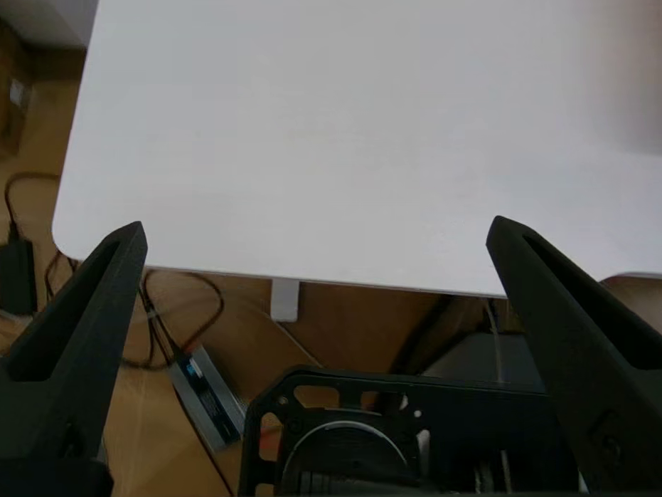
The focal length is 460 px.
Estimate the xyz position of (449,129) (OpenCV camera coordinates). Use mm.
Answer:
(92, -94, 374)

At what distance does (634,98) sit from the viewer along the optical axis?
15.00 inches

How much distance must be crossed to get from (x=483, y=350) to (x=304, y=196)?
0.654 meters

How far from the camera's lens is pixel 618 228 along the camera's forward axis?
358mm

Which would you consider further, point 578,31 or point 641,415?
point 578,31

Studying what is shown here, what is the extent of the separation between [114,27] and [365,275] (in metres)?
0.309

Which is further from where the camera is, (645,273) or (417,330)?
(417,330)

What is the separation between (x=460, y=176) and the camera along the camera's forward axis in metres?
0.366

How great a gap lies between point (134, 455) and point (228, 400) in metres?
0.257

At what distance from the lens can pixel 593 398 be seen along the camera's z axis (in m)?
0.087

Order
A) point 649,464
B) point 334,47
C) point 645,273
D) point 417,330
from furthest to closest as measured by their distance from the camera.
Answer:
1. point 417,330
2. point 334,47
3. point 645,273
4. point 649,464

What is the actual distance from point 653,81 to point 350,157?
24.5 cm

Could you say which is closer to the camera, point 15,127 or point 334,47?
point 334,47

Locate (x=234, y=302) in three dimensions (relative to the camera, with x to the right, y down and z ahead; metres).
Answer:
(-0.234, 0.131, 1.085)

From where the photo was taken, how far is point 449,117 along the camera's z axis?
0.377 meters

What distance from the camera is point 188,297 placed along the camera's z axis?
1086mm

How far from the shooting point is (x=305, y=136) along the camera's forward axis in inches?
14.64

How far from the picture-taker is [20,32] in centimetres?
106.2

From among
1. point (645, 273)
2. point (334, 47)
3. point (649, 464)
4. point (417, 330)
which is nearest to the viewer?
point (649, 464)

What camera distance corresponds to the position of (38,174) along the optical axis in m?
1.095

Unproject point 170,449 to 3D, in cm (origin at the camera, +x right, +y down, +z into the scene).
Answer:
(-36.6, 45.8, 100.5)

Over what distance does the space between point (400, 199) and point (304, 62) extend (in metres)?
0.142

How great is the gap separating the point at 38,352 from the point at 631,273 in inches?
15.20
